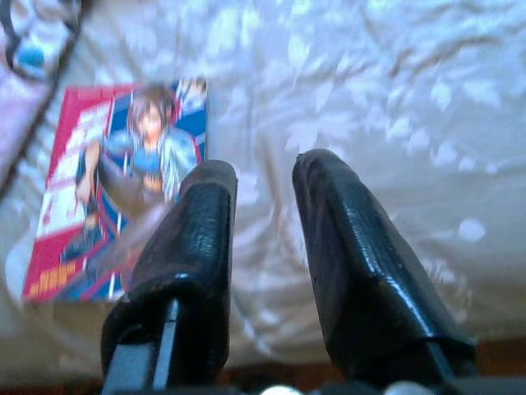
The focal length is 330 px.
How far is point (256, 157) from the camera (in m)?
0.32
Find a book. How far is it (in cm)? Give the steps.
Location: (130, 140)
Endpoints: (98, 299), (143, 84)
Apparent size = √((143 − 98)² + (299 − 84)²) = 220 px
Physical size ≈ 20.9 cm
Depth = focal length × physical size / apparent size = 330 × 20.9 / 220 = 31.3 cm
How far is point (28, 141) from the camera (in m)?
0.32
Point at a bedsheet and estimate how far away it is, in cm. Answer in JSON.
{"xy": [409, 88], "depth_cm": 33.9}
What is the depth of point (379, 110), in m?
0.33
